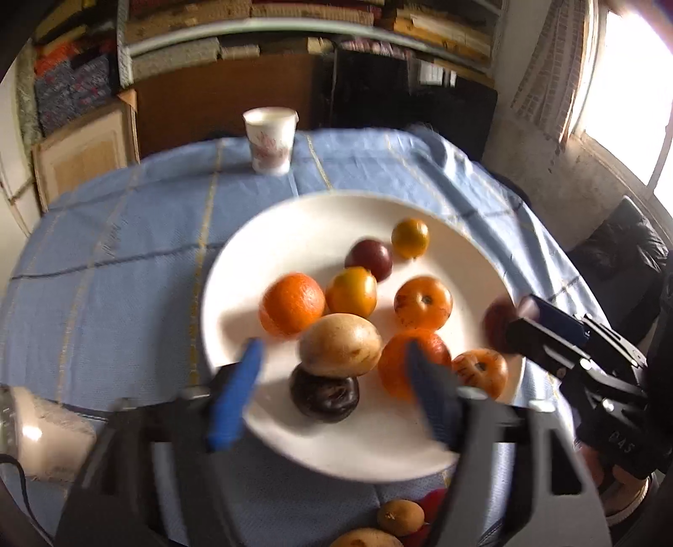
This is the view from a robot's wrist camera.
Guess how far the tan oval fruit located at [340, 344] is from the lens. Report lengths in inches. 4.6
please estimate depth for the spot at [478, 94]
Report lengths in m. 0.971
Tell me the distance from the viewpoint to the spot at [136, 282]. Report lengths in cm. 20.2
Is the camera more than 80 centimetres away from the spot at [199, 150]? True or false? false
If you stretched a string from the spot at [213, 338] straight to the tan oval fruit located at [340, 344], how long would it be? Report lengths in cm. 8.5
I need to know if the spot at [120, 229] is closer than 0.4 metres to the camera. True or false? true
